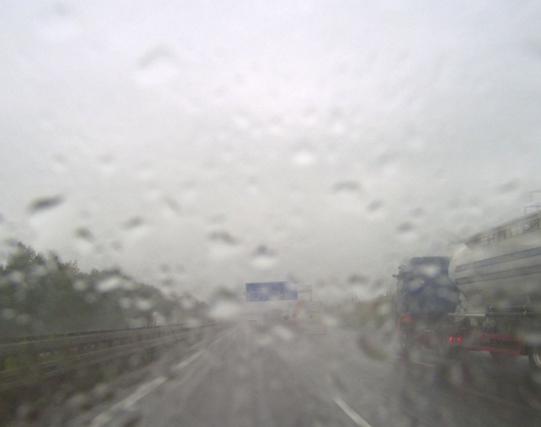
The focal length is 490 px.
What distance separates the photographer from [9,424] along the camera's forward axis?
6.76m

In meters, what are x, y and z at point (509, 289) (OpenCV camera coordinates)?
(5.92, 1.97, 12.35)

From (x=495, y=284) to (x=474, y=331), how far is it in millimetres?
2288

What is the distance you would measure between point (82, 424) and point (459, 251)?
14.4 metres

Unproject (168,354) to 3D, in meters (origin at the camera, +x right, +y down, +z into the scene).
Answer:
(-4.48, 6.05, 20.05)

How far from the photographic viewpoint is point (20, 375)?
7755mm

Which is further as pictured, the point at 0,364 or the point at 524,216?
the point at 524,216

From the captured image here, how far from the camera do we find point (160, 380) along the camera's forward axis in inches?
452

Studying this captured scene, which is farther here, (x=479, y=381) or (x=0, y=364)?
(x=479, y=381)

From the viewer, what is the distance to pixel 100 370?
11471 mm

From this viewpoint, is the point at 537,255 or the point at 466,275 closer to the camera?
the point at 537,255

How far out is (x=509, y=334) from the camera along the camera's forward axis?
12.3 meters

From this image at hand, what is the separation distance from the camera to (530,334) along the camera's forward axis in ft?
41.0

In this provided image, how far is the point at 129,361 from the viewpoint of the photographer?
15.2m

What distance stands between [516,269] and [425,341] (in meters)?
6.57

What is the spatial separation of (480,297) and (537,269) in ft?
14.6

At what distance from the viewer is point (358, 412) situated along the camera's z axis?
7043 mm

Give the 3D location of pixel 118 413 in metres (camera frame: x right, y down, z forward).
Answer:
(-2.49, 3.19, 7.28)

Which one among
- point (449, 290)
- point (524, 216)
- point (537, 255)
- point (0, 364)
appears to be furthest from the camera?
point (449, 290)

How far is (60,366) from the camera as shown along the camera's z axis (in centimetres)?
960

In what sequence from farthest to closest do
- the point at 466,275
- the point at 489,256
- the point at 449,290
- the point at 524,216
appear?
the point at 449,290 → the point at 466,275 → the point at 489,256 → the point at 524,216

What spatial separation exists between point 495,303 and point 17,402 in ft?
38.0

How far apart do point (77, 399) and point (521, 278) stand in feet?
34.0
